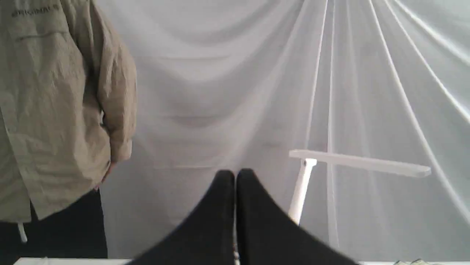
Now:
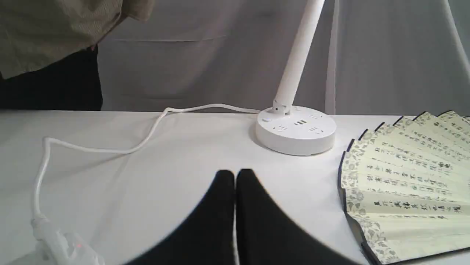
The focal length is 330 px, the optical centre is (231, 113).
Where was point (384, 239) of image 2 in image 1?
out of view
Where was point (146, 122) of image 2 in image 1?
out of view
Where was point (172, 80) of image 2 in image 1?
[193, 203]
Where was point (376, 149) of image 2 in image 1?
out of view
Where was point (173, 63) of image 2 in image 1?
[194, 188]
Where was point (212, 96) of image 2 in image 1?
hidden
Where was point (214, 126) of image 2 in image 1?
out of view
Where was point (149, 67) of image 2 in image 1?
[174, 192]
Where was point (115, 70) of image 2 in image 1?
[145, 195]
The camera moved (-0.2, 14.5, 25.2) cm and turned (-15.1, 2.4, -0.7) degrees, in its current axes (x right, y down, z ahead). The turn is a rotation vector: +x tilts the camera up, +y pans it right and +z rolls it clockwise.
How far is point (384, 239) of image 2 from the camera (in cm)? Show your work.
Match in image 1: out of view, so can't triangulate
Estimated depth ≈ 38.3 cm
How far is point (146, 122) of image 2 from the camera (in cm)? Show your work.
Match in image 1: out of view, so can't triangulate
Estimated depth ≈ 65.9 cm
